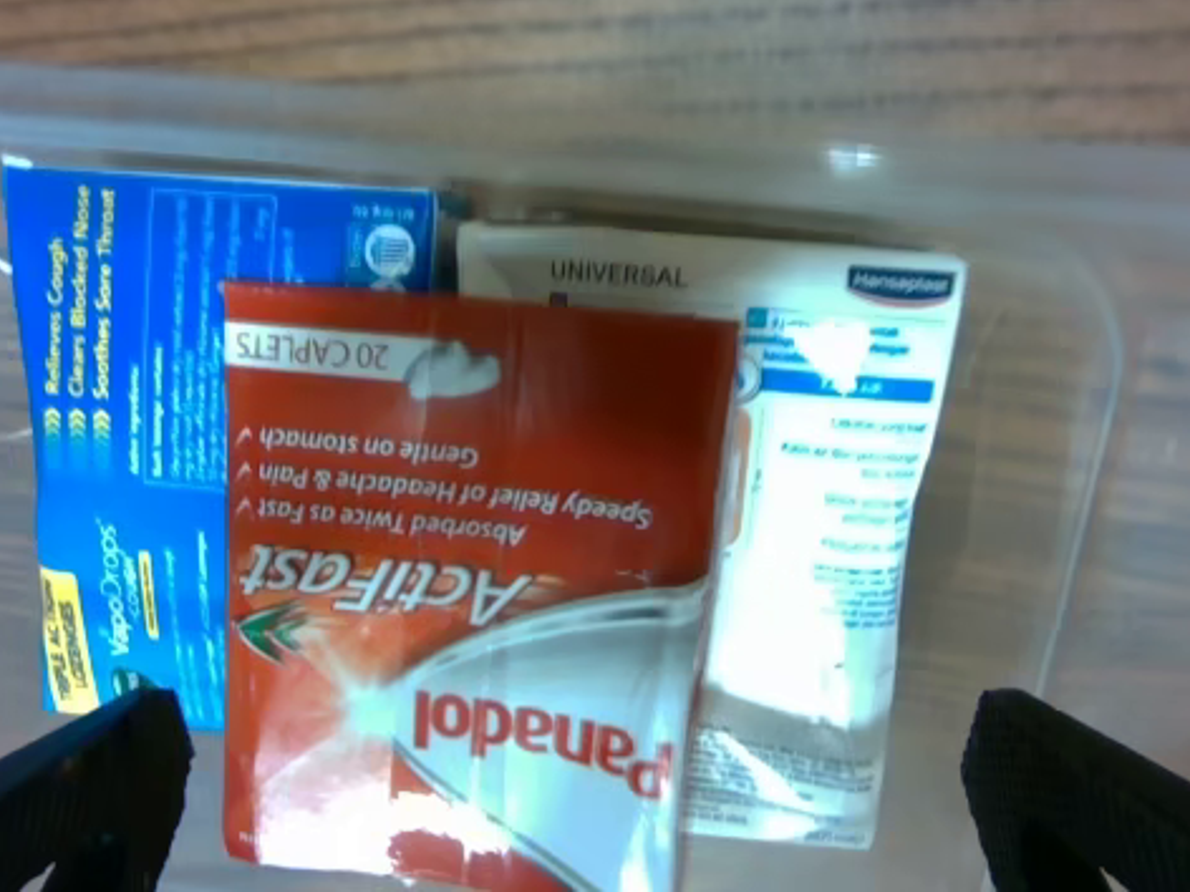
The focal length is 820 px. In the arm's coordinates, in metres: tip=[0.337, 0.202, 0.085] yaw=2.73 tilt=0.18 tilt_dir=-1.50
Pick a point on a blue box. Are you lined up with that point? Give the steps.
Blue box: pixel (132, 240)
Going straight down, the gripper lands at: (573, 664)
Gap right in the picture ~ -0.080 m
Gap up in the picture ~ 0.053 m
Picture right, in the arm's axes = (cos(yaw), sin(yaw)) = (cos(2.73), sin(2.73)) = (-0.916, 0.400)
Picture up, in the arm's axes = (-sin(yaw), cos(yaw)) = (-0.400, -0.916)
Move = gap right * picture right + gap up * picture up = -0.080 * (-0.916, 0.400) + 0.053 * (-0.400, -0.916) = (0.052, -0.081) m
Target = tip + move = (0.337, 0.202) + (0.052, -0.081) = (0.389, 0.121) m
Length of the move = sqrt(0.052**2 + (-0.081)**2) = 0.096 m
Lined up (within 0.02 m)? 0.096 >= 0.02, so no
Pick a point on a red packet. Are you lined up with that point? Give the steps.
Red packet: pixel (480, 439)
Going straight down, the gripper lands at: (573, 664)
Gap right in the picture ~ -0.012 m
Gap up in the picture ~ 0.031 m
Picture right, in the arm's axes = (cos(yaw), sin(yaw)) = (cos(2.73), sin(2.73)) = (-0.916, 0.400)
Picture up, in the arm's axes = (-sin(yaw), cos(yaw)) = (-0.400, -0.916)
Move = gap right * picture right + gap up * picture up = -0.012 * (-0.916, 0.400) + 0.031 * (-0.400, -0.916) = (-0.001, -0.033) m
Target = tip + move = (0.337, 0.202) + (-0.001, -0.033) = (0.336, 0.169) m
Length of the move = sqrt((-0.001)**2 + (-0.033)**2) = 0.033 m
Lined up (within 0.02 m)? 0.033 >= 0.02, so no
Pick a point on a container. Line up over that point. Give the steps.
Container: pixel (1140, 553)
Going straight down, the gripper lands at: (573, 664)
Gap right in the picture ~ 0.118 m
Gap up in the picture ~ -0.012 m, ignoring height (the point only appears above the landing spot because of the viewpoint)
Picture right, in the arm's axes = (cos(yaw), sin(yaw)) = (cos(2.73), sin(2.73)) = (-0.916, 0.400)
Picture up, in the arm's axes = (-sin(yaw), cos(yaw)) = (-0.400, -0.916)
Move = gap right * picture right + gap up * picture up = 0.118 * (-0.916, 0.400) + (-0.012) * (-0.400, -0.916) = (-0.103, 0.058) m
Target = tip + move = (0.337, 0.202) + (-0.103, 0.058) = (0.234, 0.260) m
Length of the move = sqrt((-0.103)**2 + 0.058**2) = 0.118 m
Lined up before the move (within 0.02 m)? 0.118 >= 0.02, so no
